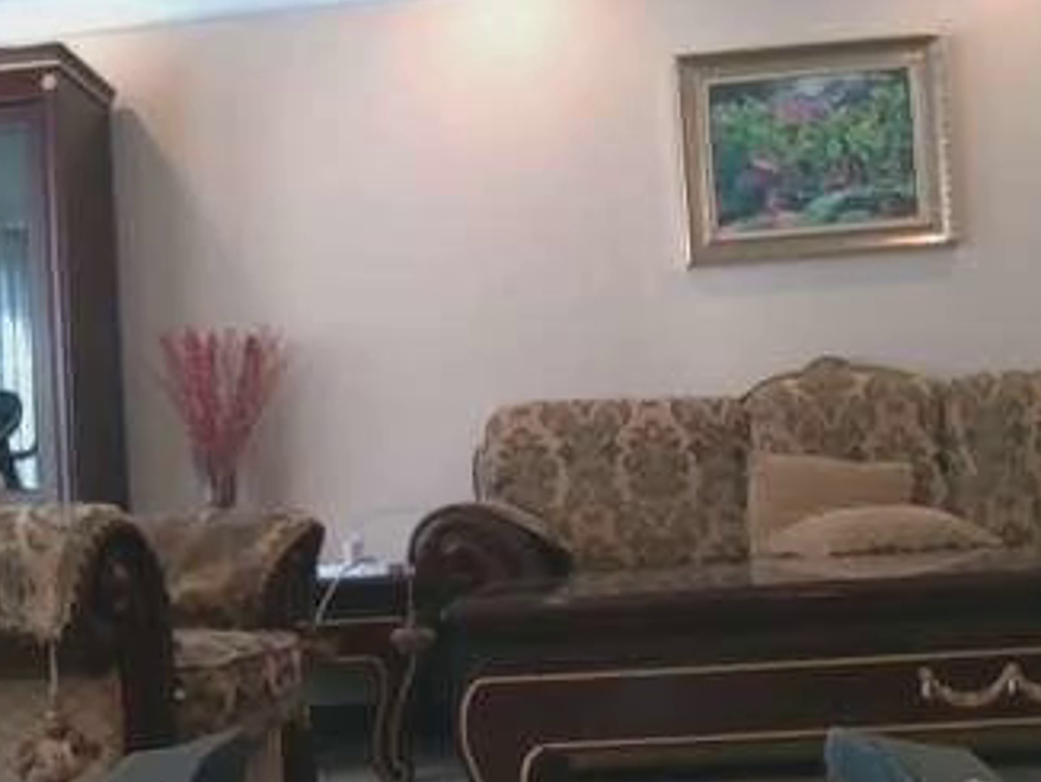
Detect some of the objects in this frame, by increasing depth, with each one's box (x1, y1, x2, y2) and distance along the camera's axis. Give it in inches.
- beige throw pillow: [766, 504, 999, 559], 114.6 in
- beige throw pillow: [747, 453, 913, 555], 133.8 in
- gold framed painting: [677, 35, 955, 265], 151.4 in

